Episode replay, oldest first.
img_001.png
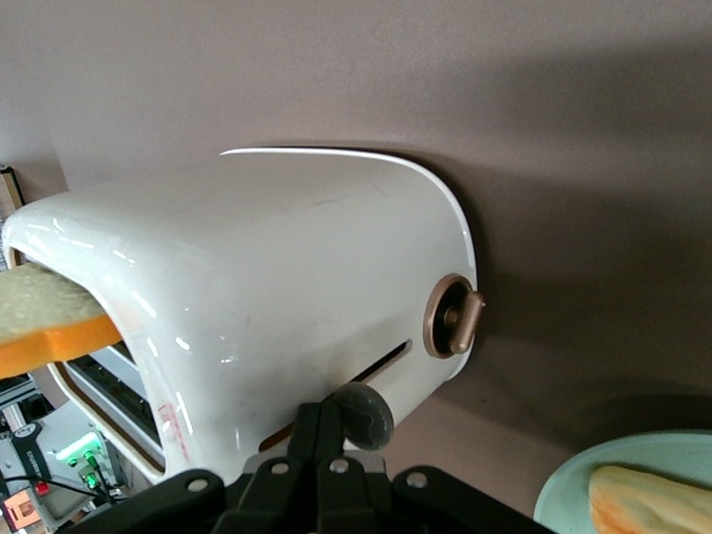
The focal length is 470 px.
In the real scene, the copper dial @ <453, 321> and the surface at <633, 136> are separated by 10.4 cm, point to point.
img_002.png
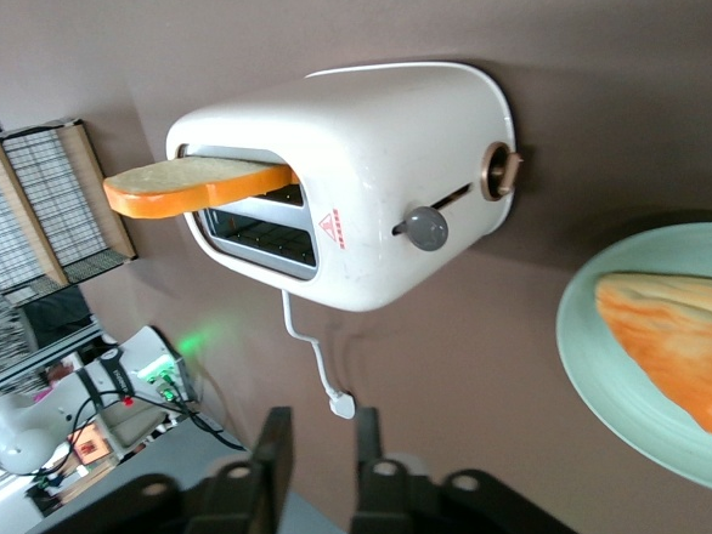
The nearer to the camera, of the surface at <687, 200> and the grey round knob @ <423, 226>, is the grey round knob @ <423, 226>.
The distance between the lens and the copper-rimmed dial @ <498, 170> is 30.8 cm.
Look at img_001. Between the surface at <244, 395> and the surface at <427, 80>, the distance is 17.3 cm.
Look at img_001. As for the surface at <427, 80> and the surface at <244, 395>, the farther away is the surface at <427, 80>.
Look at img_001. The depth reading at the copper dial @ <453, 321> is 21.4 cm.
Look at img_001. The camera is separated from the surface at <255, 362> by 14.4 cm.
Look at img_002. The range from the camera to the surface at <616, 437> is 39.1 cm.
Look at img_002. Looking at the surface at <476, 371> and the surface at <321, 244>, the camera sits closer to the surface at <321, 244>.
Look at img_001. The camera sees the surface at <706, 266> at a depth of 17.9 cm.
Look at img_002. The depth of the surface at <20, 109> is 118.9 cm.
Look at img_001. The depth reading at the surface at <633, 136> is 18.1 cm.
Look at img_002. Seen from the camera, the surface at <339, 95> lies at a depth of 27.9 cm.
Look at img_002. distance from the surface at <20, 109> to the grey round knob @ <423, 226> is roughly 136.4 cm
